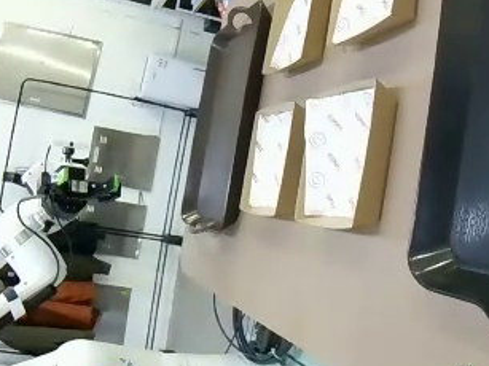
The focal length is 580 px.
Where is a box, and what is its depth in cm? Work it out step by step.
Position in the image: (348, 123)
Opposite edges: (340, 227), (352, 85)
Span in the image = sqrt((352 - 340)^2 + (227 - 85)^2) = 143 px
Actual span ≈ 14.9 cm
Distance = focal length * actual span / span in the image = 580 * 14.9 / 143 = 60.4 cm
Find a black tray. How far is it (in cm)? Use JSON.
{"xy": [241, 89], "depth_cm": 93.7}
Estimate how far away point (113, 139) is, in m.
3.997
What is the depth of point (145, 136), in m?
4.093
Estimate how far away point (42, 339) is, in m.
3.771
